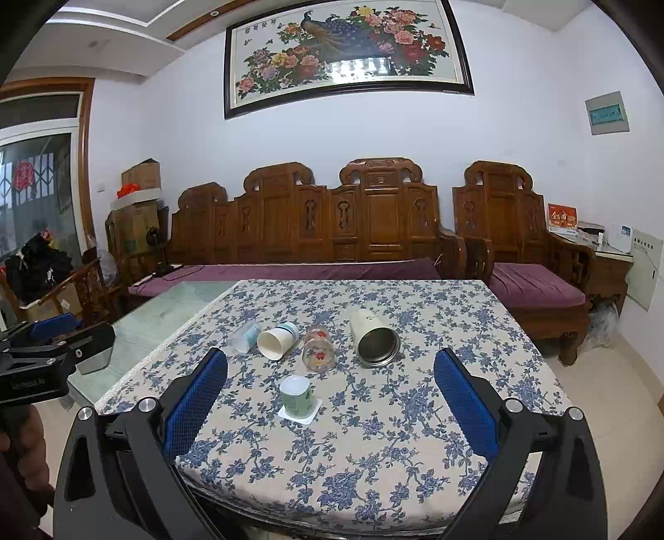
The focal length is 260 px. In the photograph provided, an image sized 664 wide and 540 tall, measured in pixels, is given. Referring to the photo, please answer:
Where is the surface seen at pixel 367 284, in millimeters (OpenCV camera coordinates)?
(132, 16, 928)

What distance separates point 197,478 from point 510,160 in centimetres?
203.9

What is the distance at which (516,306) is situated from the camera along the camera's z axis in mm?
877

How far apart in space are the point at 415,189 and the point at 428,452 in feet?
4.847

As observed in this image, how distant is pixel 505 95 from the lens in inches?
43.31

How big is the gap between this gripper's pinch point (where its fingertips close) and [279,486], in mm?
285

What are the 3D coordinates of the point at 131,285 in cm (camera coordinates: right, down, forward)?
(-150.1, 3.9, 149.4)

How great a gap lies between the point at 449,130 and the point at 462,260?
1003mm

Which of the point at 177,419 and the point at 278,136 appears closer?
the point at 177,419

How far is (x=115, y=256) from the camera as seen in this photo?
4.956 ft

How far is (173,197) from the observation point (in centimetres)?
192.9

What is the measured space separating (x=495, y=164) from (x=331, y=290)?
1374 millimetres

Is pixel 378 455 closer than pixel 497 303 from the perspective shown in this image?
Yes

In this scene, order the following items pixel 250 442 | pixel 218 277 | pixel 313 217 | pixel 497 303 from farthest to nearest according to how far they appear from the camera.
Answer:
pixel 313 217
pixel 218 277
pixel 497 303
pixel 250 442

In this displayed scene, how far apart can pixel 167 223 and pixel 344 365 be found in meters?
2.265

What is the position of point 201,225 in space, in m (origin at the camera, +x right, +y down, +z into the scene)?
(-1.053, -0.442, 1.861)

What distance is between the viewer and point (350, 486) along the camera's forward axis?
0.845 ft

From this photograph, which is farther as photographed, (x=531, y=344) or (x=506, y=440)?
(x=531, y=344)

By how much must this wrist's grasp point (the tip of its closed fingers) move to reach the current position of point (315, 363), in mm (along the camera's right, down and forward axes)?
(-34, 141, 395)

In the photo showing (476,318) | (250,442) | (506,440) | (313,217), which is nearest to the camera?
(506,440)

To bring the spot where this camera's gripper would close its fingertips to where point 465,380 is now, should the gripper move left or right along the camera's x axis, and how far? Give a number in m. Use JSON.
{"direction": "right", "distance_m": 0.051}

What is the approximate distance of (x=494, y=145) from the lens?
1.259m

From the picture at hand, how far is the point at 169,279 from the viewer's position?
1.544 metres

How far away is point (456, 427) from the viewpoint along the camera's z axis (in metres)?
0.323

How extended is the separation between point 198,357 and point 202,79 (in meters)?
2.294

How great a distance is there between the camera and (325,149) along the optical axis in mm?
1549

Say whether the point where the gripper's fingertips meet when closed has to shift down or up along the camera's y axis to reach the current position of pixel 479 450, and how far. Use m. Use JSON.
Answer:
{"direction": "down", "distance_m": 0.021}
